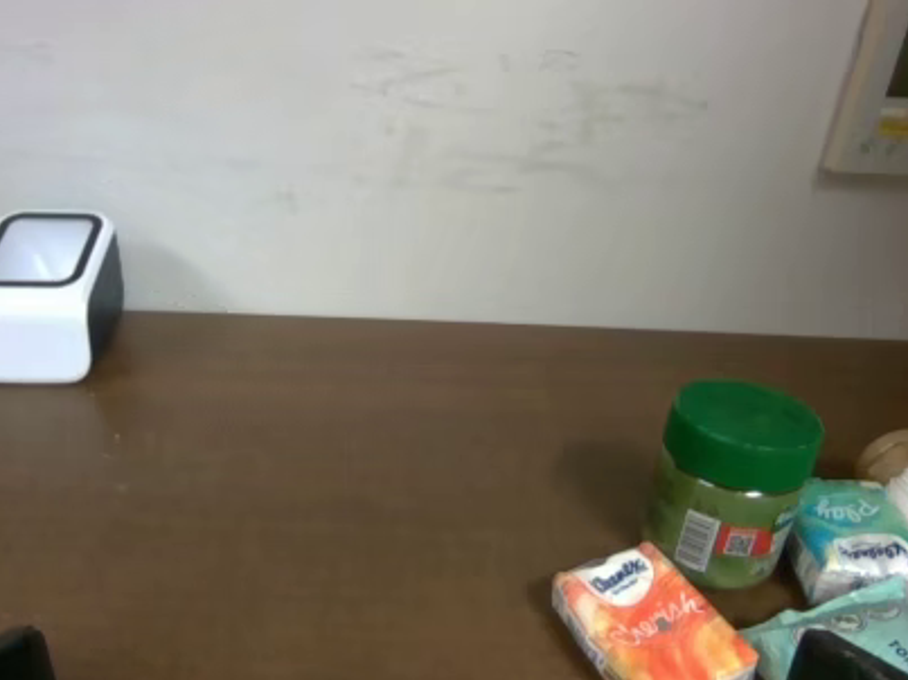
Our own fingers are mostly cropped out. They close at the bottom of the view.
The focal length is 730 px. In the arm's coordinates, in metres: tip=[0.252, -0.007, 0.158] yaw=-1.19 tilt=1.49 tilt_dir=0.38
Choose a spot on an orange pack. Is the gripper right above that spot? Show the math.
Orange pack: at (652, 638)
Spot straight below the gripper: below the image
Error right in the image ~ 0.100 m
Error up in the image ~ 0.145 m
Image right, in the arm's axes = (cos(yaw), sin(yaw)) = (cos(-1.19), sin(-1.19)) = (0.372, -0.928)
Image up, in the arm's axes = (-sin(yaw), cos(yaw)) = (0.928, 0.372)
Move = error right * image right + error up * image up = 0.100 * (0.372, -0.928) + 0.145 * (0.928, 0.372) = (0.172, -0.039) m
Target = tip + move = (0.252, -0.007) + (0.172, -0.039) = (0.424, -0.046) m
Length of the move = sqrt(0.172**2 + (-0.039)**2) = 0.176 m
Lined up (within 0.02 m)? 0.176 >= 0.02, so no
